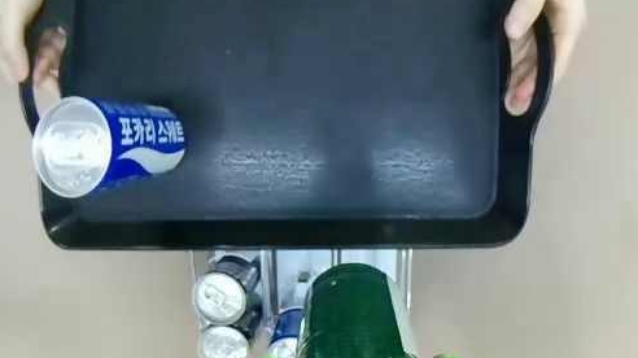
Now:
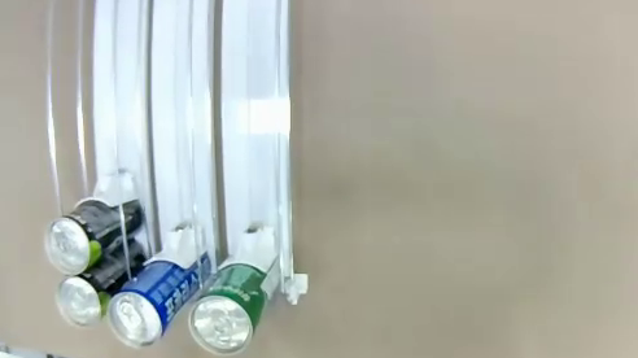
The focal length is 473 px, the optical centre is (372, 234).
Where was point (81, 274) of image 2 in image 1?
[232, 324]
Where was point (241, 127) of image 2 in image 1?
hidden
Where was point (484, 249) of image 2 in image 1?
[548, 287]
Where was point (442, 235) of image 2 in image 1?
[518, 278]
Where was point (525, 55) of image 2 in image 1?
[582, 132]
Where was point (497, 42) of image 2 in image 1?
[561, 122]
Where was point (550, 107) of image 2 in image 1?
[599, 173]
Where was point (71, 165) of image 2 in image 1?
hidden
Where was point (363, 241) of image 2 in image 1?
[456, 286]
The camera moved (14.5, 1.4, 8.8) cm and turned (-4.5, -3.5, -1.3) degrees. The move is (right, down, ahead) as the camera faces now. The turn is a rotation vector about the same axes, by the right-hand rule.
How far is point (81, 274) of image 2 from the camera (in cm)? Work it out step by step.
Same point in image 1: (232, 324)
Lens distortion: too large to triangulate
Depth ≈ 36.1 cm
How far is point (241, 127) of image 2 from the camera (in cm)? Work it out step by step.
Same point in image 1: hidden, so can't triangulate
Depth ≈ 43.5 cm
